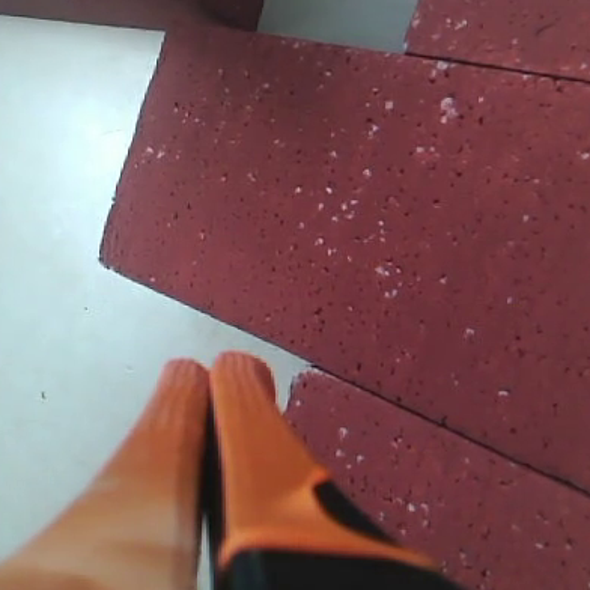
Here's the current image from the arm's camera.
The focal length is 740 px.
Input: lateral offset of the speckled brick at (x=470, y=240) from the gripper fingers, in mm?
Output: right by 86 mm
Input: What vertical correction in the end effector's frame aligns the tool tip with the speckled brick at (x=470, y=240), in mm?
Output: down by 22 mm
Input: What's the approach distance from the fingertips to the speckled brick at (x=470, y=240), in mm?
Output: around 126 mm
